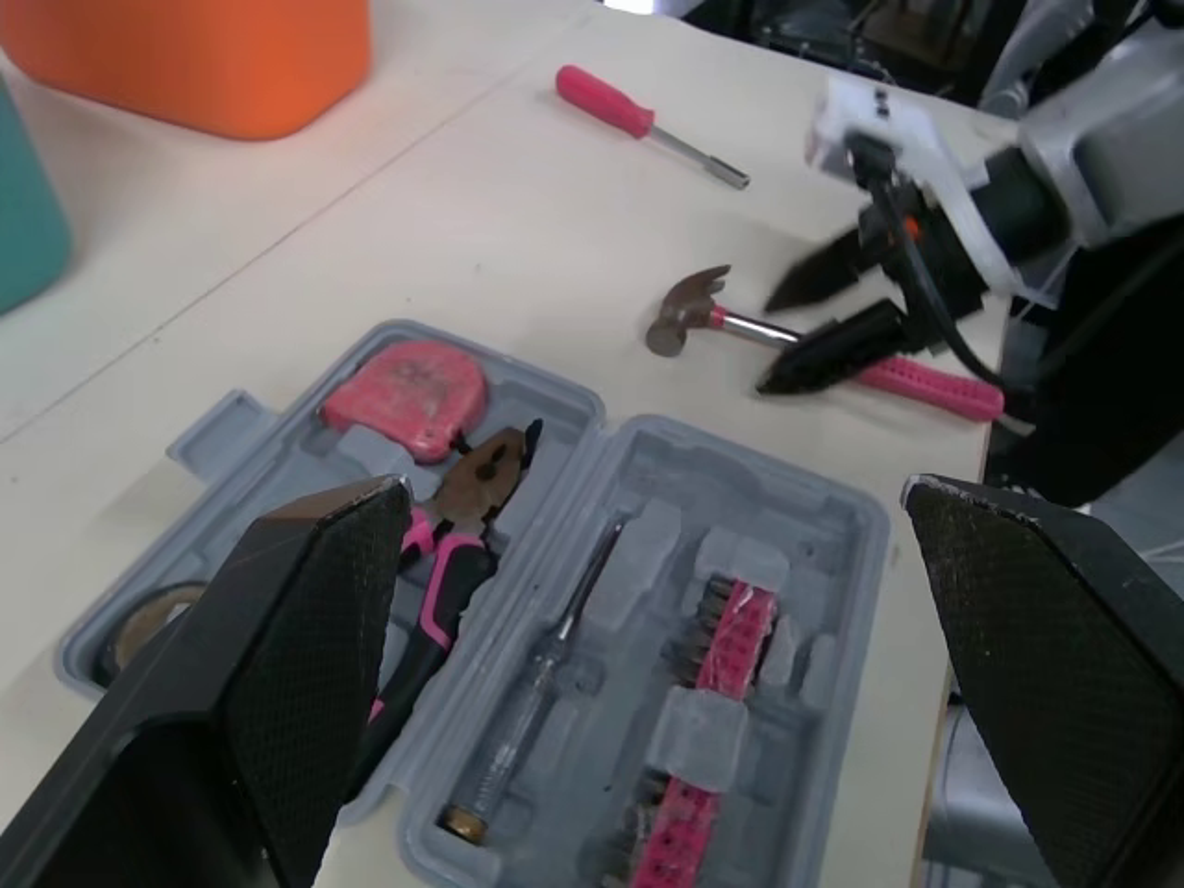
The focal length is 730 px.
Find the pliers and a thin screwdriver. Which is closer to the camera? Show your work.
Pliers: at (450, 526), depth ≈ 28.0 cm
Thin screwdriver: at (585, 91), depth ≈ 52.6 cm
Compare the depths: 28.0 < 52.6
Answer: pliers
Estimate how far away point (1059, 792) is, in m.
0.071
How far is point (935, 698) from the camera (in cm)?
27.0
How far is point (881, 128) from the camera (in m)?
0.286
